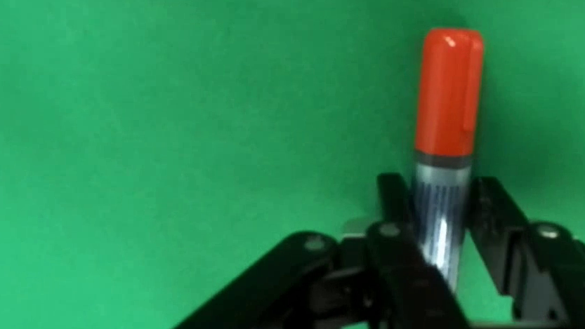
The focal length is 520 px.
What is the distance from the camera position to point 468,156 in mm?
151

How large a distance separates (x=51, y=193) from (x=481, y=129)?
141mm

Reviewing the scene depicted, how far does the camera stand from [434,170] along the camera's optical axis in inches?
5.94

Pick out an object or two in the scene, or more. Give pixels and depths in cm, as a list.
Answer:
- red marker (449,92): 14.3 cm

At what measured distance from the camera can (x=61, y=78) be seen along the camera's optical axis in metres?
0.164

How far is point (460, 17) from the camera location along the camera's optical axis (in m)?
0.151

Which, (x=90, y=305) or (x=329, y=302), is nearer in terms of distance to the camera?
(x=329, y=302)

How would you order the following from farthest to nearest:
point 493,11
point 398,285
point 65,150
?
1. point 65,150
2. point 493,11
3. point 398,285

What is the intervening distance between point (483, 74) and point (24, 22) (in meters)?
0.138

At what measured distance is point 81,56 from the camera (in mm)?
162

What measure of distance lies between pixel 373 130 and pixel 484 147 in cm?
3.7

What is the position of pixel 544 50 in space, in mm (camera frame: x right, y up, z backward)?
(78, 35, -152)

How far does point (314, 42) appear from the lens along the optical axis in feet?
0.511

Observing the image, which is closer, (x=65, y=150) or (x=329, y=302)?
(x=329, y=302)

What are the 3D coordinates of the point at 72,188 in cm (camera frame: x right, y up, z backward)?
(-7.0, -0.8, -17.6)

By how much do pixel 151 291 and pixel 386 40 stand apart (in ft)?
0.387

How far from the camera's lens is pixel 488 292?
0.596 ft

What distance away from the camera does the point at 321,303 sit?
0.119 m
